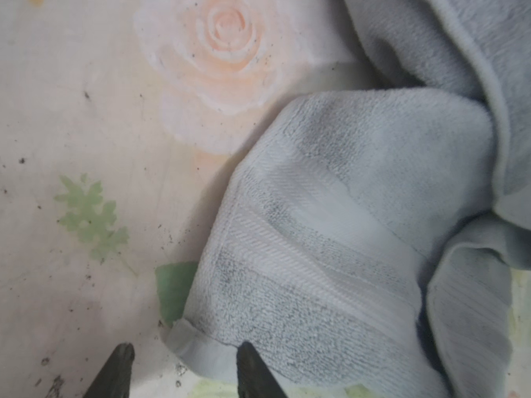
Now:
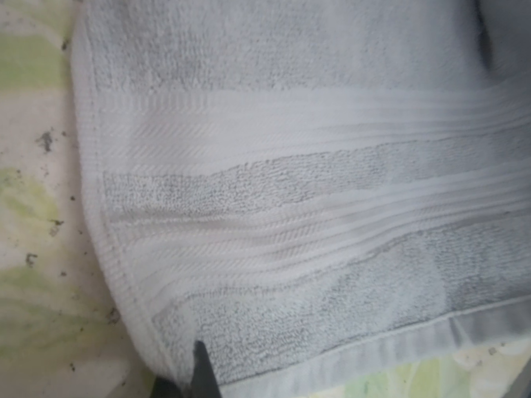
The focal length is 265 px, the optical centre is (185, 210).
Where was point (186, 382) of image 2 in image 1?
on the gripper
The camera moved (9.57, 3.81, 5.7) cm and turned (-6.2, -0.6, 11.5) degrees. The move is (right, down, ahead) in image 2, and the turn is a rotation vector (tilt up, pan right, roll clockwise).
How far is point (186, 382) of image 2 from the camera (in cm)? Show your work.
Same point in image 1: it moves with the camera, so can't triangulate
Depth ~ 7.7 cm
